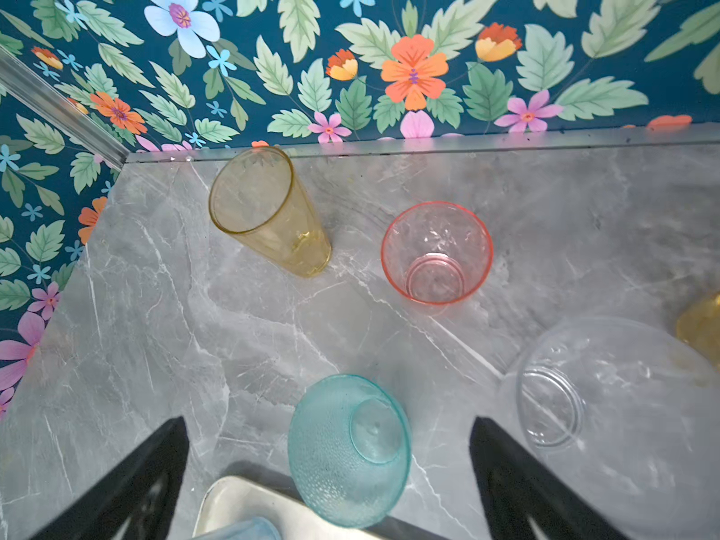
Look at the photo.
Question: Sharing only one half of the picture, right or left, which half would mostly show the beige tray @ [239, 499]?
Answer: left

Question: Which way should the beige tray @ [239, 499] slide to get closer to the centre of the photo, left or right?
Answer: right

